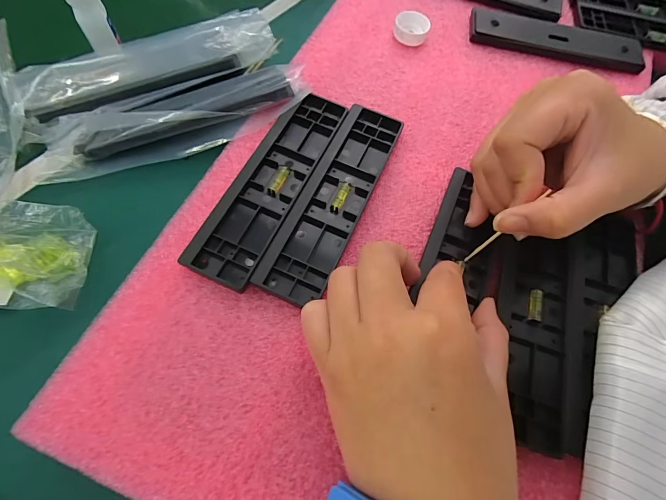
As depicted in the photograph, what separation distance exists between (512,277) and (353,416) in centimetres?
14.2

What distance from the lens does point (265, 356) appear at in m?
0.195

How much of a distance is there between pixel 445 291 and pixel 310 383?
9.0 centimetres

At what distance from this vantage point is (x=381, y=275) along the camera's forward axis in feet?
0.527

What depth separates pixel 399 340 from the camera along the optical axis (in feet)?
0.453

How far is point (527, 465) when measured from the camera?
18.3cm

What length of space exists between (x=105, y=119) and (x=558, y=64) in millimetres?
385

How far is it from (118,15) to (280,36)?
28.3cm

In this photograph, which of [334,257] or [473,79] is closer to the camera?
[334,257]

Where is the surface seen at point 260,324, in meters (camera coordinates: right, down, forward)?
(-0.041, 0.043, 0.202)

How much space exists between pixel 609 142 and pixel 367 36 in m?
0.223

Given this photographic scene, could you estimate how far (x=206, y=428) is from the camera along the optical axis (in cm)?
17.8

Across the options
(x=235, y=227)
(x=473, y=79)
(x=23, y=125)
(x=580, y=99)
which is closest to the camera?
(x=580, y=99)

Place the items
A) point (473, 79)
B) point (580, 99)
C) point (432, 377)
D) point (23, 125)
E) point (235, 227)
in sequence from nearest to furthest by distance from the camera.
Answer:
point (432, 377) → point (580, 99) → point (235, 227) → point (23, 125) → point (473, 79)

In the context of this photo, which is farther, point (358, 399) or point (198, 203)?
point (198, 203)

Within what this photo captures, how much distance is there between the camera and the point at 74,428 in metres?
0.173

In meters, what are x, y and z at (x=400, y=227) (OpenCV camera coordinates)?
(0.045, -0.015, 0.238)

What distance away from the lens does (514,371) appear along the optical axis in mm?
197

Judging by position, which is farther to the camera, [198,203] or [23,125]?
[23,125]

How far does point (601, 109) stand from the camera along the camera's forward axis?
17.4 cm

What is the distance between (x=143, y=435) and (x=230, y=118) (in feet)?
0.684

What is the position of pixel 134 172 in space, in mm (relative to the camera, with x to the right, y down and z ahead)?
(-142, -56, 253)

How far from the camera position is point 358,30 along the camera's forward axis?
31.8 cm
